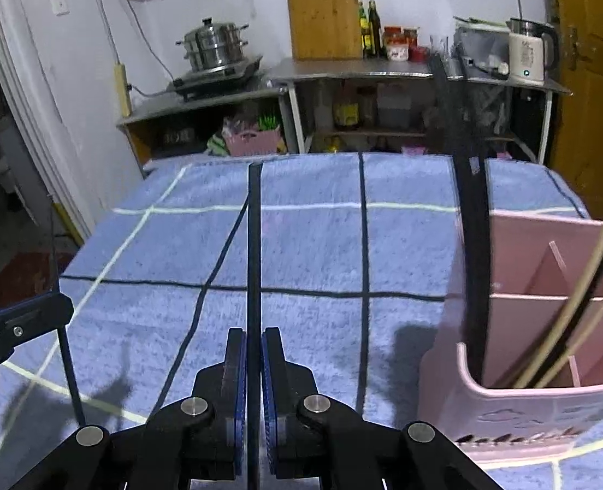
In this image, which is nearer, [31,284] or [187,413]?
[187,413]

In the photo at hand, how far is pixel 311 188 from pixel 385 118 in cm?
111.2

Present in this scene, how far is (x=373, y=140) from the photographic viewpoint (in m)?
1.527

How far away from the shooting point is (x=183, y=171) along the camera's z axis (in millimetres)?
587

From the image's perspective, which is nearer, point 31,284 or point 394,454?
point 394,454

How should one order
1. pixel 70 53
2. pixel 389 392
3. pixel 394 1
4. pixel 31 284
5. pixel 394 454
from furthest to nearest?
1. pixel 31 284
2. pixel 394 1
3. pixel 70 53
4. pixel 389 392
5. pixel 394 454

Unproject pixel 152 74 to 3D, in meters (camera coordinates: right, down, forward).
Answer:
(-0.696, -0.847, 1.375)

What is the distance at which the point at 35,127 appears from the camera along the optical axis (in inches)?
35.00

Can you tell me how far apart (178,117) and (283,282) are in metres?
1.288

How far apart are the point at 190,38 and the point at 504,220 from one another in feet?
4.481

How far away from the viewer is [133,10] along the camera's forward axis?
118.2 cm

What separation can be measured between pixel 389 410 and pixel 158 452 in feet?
0.688

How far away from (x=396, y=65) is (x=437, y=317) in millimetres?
1161

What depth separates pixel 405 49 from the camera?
119.8 centimetres

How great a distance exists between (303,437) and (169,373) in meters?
0.240

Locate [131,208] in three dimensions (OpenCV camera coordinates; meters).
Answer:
(-0.282, -0.064, 0.510)

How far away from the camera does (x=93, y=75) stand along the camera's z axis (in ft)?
3.357

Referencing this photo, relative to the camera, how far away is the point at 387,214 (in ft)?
1.340

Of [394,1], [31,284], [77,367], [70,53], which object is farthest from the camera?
[31,284]

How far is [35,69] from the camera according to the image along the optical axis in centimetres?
78.4

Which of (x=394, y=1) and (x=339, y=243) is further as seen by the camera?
(x=394, y=1)

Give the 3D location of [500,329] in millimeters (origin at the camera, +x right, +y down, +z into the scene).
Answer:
(112, 44, 159)

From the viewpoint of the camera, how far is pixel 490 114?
1.278m
